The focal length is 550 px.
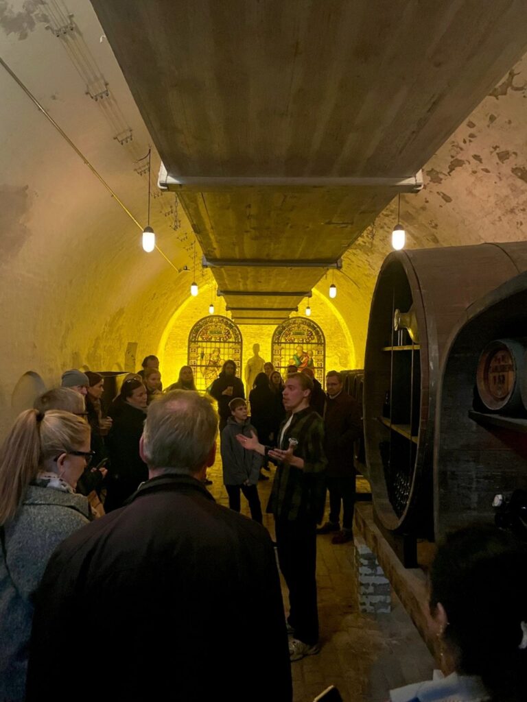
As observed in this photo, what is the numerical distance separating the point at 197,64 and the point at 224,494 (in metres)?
6.51

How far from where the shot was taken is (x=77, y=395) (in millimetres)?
3295

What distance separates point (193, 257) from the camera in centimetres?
1278

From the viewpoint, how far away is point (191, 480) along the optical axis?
1.62 metres

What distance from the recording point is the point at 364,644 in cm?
374

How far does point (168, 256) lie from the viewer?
11.7m

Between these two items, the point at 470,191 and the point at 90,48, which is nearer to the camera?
the point at 90,48

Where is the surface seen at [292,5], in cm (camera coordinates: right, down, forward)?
(10, -124, 198)

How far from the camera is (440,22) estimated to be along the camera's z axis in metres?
2.08

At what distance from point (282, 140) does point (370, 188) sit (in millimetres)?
914

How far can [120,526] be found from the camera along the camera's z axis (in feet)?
4.87

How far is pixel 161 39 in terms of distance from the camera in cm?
223

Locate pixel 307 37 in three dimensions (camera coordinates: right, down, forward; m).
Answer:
(0.17, -1.24, 2.19)

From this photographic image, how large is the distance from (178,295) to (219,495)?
963 centimetres

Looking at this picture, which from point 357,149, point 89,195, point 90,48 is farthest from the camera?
point 89,195

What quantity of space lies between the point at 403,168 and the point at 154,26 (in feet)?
6.53

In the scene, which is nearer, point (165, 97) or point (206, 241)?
point (165, 97)

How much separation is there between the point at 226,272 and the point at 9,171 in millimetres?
3321

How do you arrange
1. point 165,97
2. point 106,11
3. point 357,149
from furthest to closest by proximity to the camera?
point 357,149 > point 165,97 > point 106,11

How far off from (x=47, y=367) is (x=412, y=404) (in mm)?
5889

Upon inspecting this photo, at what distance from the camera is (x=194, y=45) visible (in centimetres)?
227

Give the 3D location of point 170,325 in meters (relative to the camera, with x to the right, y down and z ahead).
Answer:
(-3.15, -0.87, 18.77)

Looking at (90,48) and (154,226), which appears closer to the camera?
(90,48)
